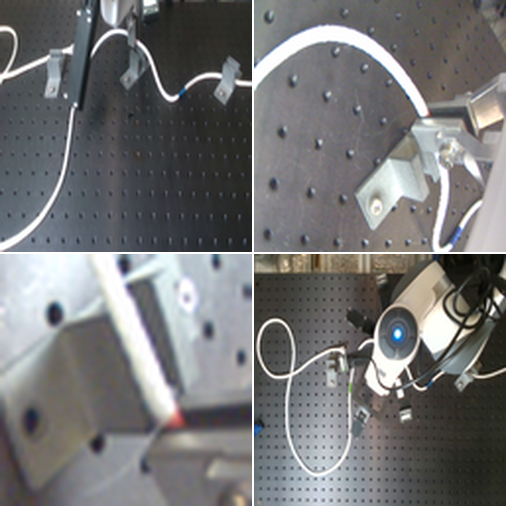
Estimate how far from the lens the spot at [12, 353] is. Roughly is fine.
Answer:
About 150 millimetres.
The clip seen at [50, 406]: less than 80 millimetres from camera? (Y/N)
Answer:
N.
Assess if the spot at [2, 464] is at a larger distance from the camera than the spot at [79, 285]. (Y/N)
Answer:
N.
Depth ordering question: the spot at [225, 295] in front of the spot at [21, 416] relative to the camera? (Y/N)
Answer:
N.
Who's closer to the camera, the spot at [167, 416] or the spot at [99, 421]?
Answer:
The spot at [167, 416].
